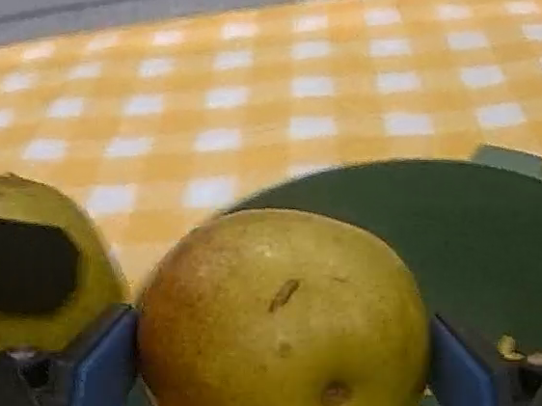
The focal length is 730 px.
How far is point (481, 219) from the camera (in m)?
0.293
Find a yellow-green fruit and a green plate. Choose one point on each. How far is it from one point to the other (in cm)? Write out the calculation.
Yellow-green fruit: at (283, 346), depth ~ 11.2 cm
Green plate: at (513, 256), depth ~ 28.9 cm
Offset in the image plane ~ 9.6 cm
Depth offset = 28.9 - 11.2 = 17.7 cm
Straight-line distance = sqrt(offset in the image plane**2 + depth offset**2) = sqrt(9.6**2 + 17.7**2) = 20.1 cm
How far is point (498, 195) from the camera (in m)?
0.287
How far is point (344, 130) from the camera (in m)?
0.480
